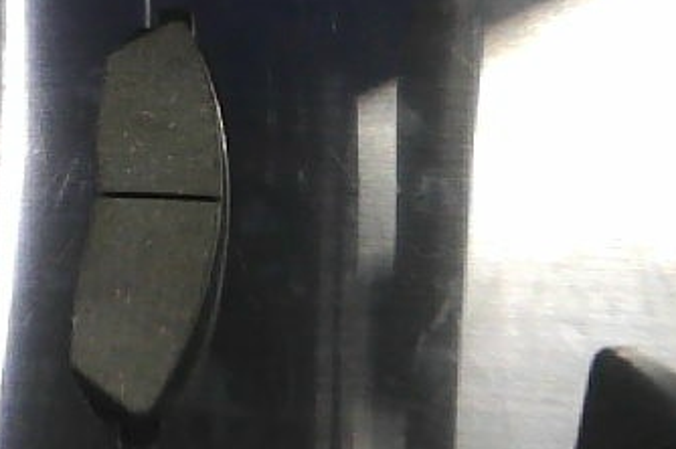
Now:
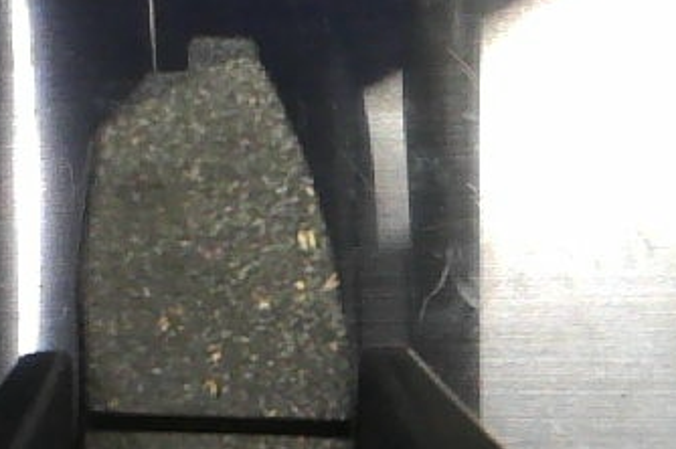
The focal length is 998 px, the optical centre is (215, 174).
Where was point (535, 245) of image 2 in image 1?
[544, 282]
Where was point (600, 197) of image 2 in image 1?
[618, 234]
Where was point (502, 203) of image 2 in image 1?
[512, 233]
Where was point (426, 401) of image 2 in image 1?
on the gripper
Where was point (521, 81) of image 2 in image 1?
[541, 101]
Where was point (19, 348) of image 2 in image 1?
out of view
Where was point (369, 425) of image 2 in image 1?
on the gripper
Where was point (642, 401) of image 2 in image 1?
out of view
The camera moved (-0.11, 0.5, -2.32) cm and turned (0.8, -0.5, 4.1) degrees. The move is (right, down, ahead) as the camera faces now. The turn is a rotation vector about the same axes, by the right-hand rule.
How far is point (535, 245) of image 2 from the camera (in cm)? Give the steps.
In image 1: (544, 282)
Lens distortion: small
Without the rotation = (544, 282) rotated by (-0.8, 0.5, -4.1) degrees = (562, 272)
Parallax in x = 562 - 535 = 27 px
Pixels from centre = 562 - 215 = 347 px
Depth = (focal length * move right - pixels from centre * move ahead) / parallax = (998 * (-0.11) - 347 * (-2.32)) / 27 = (-109.78 - (-805.04)) / 27 = 695.26 / 27 = 25.8 cm
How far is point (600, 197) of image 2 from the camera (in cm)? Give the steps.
In image 1: (618, 234)
Lens distortion: small
Without the rotation = (618, 234) rotated by (-0.8, 0.5, -4.1) degrees = (632, 219)
Parallax in x = 632 - 600 = 32 px
Pixels from centre = 632 - 215 = 417 px
Depth = (focal length * move right - pixels from centre * move ahead) / parallax = (998 * (-0.11) - 417 * (-2.32)) / 32 = (-109.78 - (-967.44)) / 32 = 857.66 / 32 = 26.8 cm
